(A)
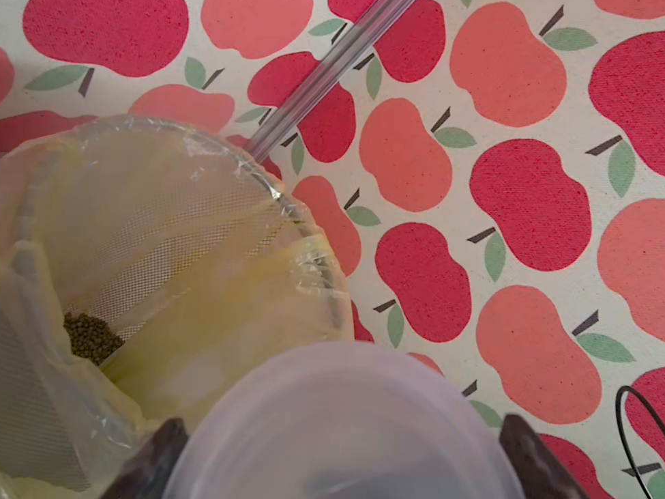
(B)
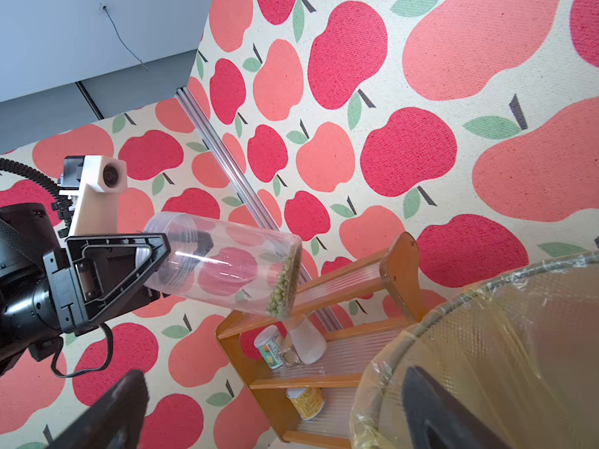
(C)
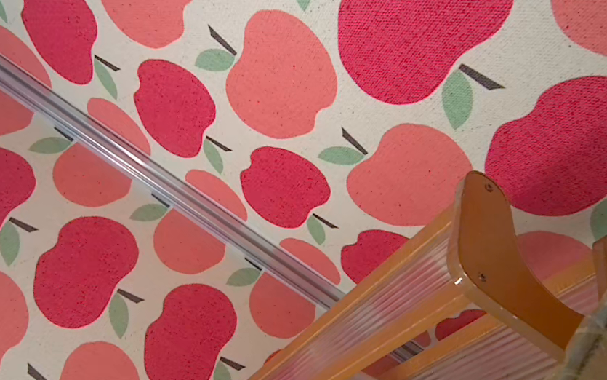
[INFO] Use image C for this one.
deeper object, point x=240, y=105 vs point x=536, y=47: point x=240, y=105
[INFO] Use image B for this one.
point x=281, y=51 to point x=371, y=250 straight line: 47.8 centimeters
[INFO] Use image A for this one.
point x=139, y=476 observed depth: 8.3 centimeters
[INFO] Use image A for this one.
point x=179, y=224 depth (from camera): 41.4 centimeters
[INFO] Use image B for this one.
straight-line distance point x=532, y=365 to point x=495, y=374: 2.9 centimeters
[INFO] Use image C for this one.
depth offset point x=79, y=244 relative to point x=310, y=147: 10.8 centimeters
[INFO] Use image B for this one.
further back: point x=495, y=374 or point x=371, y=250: point x=371, y=250
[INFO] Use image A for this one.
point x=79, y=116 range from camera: 59.1 centimeters
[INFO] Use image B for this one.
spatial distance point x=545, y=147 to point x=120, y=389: 53.0 centimeters
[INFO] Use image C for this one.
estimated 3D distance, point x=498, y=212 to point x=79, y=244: 67.8 centimeters
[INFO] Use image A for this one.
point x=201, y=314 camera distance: 42.0 centimeters
